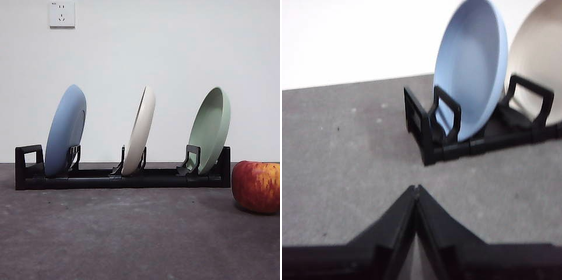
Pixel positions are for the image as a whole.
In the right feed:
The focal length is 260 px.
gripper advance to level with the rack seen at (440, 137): 27.1 centimetres
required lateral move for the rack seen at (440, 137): right
